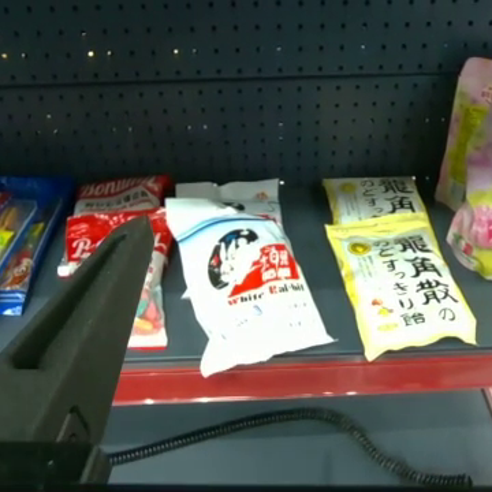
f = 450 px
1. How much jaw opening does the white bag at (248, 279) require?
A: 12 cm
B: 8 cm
A
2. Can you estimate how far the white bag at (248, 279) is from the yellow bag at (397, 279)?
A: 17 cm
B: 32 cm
A
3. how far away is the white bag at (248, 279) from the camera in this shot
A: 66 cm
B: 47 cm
B
